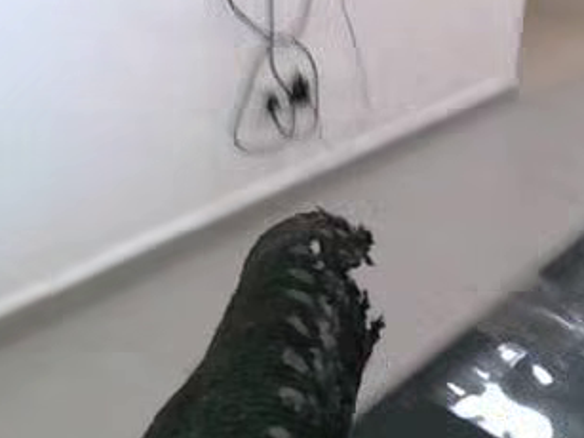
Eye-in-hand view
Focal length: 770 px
### Depth-wise, the surface at <244, 389> or the surface at <272, 250>: which comes first?
A) the surface at <244, 389> B) the surface at <272, 250>
A

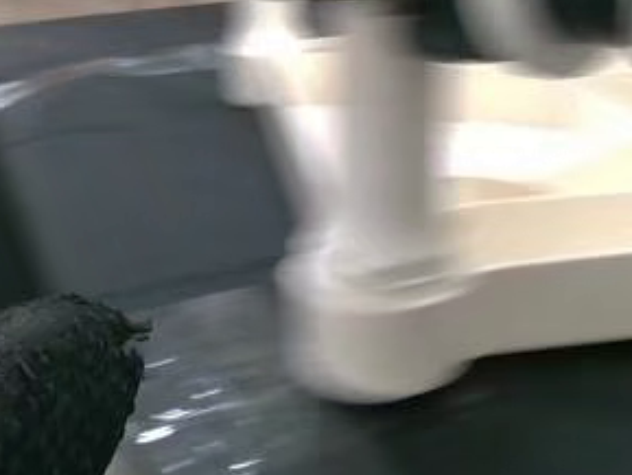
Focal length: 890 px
### Depth-wise, the surface at <82, 95> or the surface at <256, 217>: which comes first?
A) the surface at <82, 95> B) the surface at <256, 217>
B

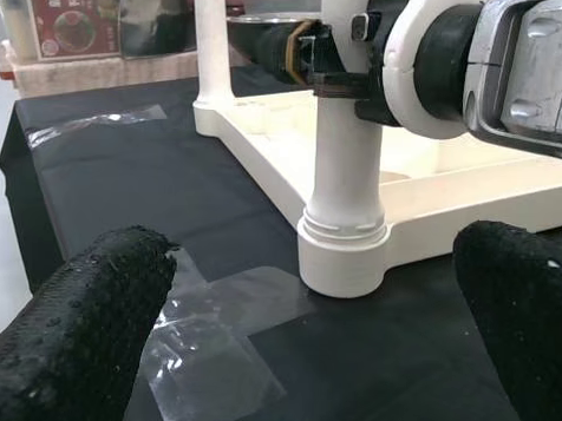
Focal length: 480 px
### Depth-wise, the socket at <341, 258> or the surface at <268, 238>: which comes first?
A) the socket at <341, 258> B) the surface at <268, 238>
A

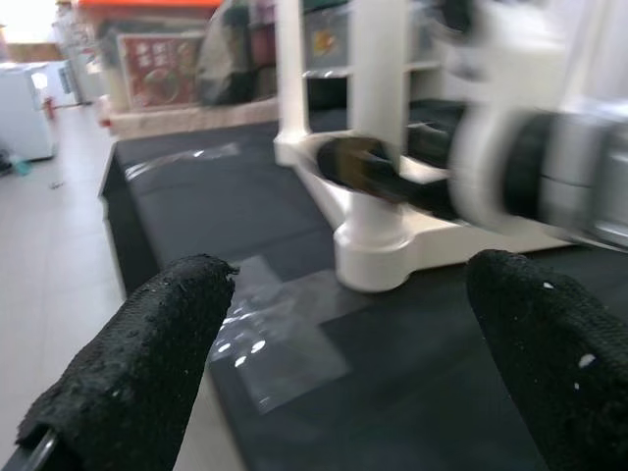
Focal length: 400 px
### Depth-wise, the surface at <249, 271> or the table at <432, 363>: which comes first?
A) the surface at <249, 271> B) the table at <432, 363>
B

